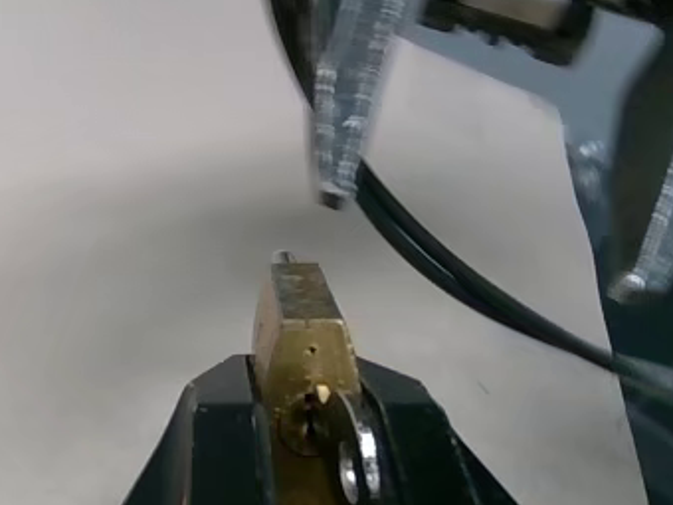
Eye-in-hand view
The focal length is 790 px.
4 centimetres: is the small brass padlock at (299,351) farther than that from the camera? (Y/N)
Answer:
Y
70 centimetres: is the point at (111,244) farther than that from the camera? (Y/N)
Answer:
N
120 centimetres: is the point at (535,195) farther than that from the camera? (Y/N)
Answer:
N
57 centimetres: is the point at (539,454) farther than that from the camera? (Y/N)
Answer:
N
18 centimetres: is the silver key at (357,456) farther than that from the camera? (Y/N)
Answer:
N
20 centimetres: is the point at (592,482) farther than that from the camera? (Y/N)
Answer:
Y
